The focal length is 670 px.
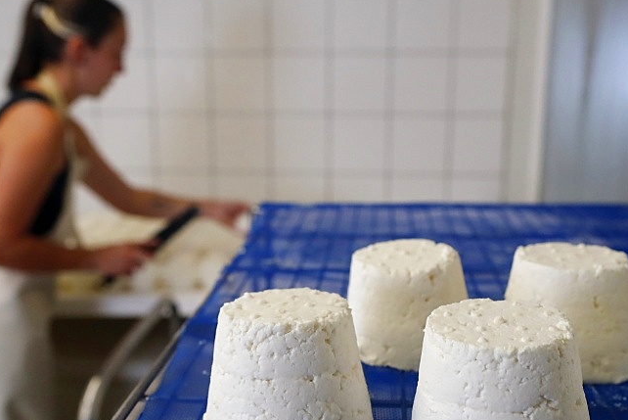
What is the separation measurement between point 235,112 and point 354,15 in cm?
48

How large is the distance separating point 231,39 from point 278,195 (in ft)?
1.68

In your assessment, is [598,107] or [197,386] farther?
[598,107]

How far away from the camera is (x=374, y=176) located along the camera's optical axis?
2169 mm

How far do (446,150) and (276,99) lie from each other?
56 centimetres

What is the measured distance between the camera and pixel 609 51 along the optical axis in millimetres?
1501

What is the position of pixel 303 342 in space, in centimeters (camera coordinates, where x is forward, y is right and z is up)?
(57, -1, -11)

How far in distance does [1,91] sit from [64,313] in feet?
3.07

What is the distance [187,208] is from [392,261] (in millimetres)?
1200

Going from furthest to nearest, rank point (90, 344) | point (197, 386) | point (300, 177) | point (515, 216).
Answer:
1. point (300, 177)
2. point (90, 344)
3. point (515, 216)
4. point (197, 386)

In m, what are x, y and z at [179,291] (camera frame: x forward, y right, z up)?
(1.64, -0.32, -0.20)

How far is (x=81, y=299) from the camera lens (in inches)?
64.3

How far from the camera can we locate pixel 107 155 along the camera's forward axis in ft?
7.29

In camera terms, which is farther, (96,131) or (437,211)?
(96,131)

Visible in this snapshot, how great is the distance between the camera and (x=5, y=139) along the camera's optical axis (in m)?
1.51

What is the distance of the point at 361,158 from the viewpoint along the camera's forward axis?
2154mm

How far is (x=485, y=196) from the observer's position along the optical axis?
2.15m

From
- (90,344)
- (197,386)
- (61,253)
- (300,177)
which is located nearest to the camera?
(197,386)

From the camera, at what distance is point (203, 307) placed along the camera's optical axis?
822 mm

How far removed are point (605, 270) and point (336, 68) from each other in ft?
4.96

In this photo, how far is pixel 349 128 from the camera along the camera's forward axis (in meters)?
2.14

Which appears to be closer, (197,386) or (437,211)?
(197,386)

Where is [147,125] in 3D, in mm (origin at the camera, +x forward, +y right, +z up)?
(2196, -534, 271)
